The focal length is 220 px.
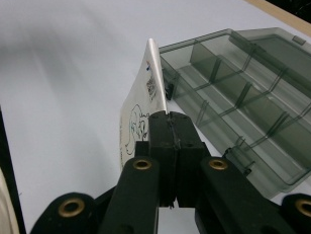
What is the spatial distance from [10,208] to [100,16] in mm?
326

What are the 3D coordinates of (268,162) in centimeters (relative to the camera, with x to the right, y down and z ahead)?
(11.3, 4.6, 22.4)

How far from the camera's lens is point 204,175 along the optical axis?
68 mm

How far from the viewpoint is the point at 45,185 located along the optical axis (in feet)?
0.622

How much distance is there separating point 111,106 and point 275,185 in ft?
0.590

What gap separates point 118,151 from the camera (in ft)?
0.708

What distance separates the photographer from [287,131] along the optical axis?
22.1 centimetres

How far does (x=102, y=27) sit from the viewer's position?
365 millimetres

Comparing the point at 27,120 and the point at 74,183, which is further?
the point at 27,120

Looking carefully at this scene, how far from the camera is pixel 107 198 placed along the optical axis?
6.6cm

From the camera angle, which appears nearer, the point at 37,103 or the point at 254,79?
the point at 37,103

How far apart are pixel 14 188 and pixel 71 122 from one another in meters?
0.104

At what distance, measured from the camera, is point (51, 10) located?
1.276 ft

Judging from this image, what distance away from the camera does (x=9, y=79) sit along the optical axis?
269 millimetres

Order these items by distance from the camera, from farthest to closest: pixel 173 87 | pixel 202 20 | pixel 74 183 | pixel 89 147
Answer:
pixel 202 20, pixel 173 87, pixel 89 147, pixel 74 183

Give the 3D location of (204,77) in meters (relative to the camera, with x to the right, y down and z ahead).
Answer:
(0.066, -0.054, 0.300)

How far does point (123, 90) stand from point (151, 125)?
192 millimetres
